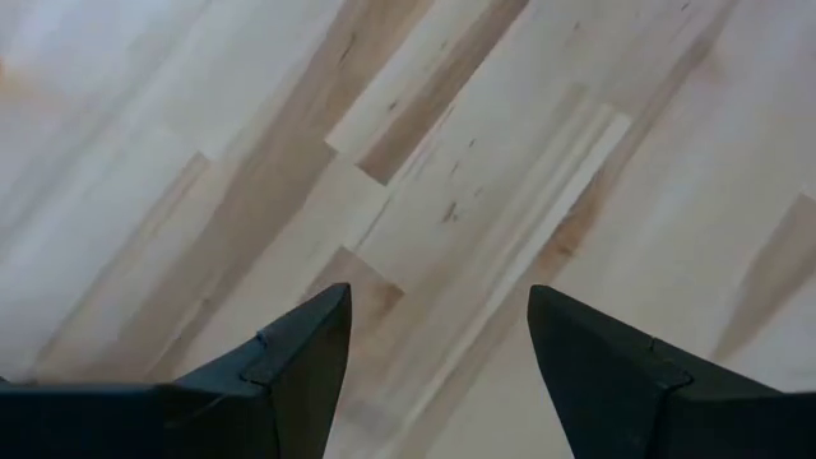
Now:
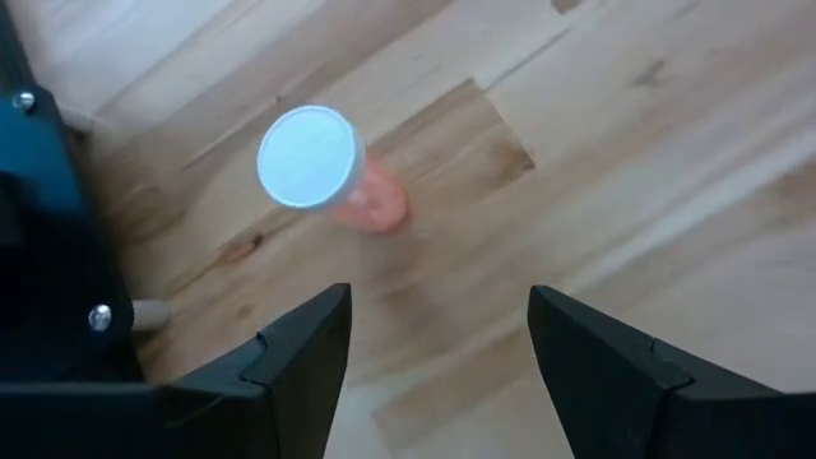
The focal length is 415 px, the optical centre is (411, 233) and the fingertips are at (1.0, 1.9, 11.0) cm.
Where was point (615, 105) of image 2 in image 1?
[437, 238]
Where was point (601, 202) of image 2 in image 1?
[449, 303]
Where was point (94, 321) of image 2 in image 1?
out of view
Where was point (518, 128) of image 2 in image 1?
[383, 272]
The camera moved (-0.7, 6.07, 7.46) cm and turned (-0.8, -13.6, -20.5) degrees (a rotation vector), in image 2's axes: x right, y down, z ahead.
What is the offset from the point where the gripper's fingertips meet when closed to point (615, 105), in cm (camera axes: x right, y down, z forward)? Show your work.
In image 1: (437, 238)
Lens distortion: small
With the camera's turn undone = (437, 238) rotated by (0.8, 13.6, 20.5) degrees = (535, 260)
Disparity in y = 260 - 105 = 155 px
Pixels from centre = 260 - 233 = 27 px
Depth = (focal length * move down - pixels from centre * move ahead) / disparity = (415 * 6.07 - 27 * 7.46) / 155 = (2519.05 - 201.42) / 155 = 2317.63 / 155 = 15.0 cm
Right of the camera = (x - centre x) * depth / focal length = (615 - 411) * 15.0 / 415 = 7.4 cm
Down from the camera = (y - centre y) * depth / focal length = (105 - 233) * 15.0 / 415 = -4.6 cm
From the fingertips = (right, down, depth) - fingertips = (7.4, -4.6, 15.0) - (1.0, 1.9, 11.0) = (6.4, -6.5, 4.0) cm
Between the fingers? no
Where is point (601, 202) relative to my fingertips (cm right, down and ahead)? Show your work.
In image 1: (449, 303)
Lens distortion: small
With the camera's turn undone = (449, 303) rotated by (0.8, 13.6, 20.5) degrees = (522, 327)
Disparity in y = 327 - 202 = 125 px
Pixels from centre = 327 - 233 = 94 px
Depth = (focal length * move down - pixels from centre * move ahead) / disparity = (415 * 6.07 - 94 * 7.46) / 125 = (2519.05 - 701.24) / 125 = 1817.81 / 125 = 14.5 cm
Right of the camera = (x - centre x) * depth / focal length = (601 - 411) * 14.5 / 415 = 6.6 cm
Down from the camera = (y - centre y) * depth / focal length = (202 - 233) * 14.5 / 415 = -1.1 cm
From the fingertips = (right, down, depth) - fingertips = (6.6, -1.1, 14.5) - (1.0, 1.9, 11.0) = (5.6, -3.0, 3.5) cm
Between the fingers? no
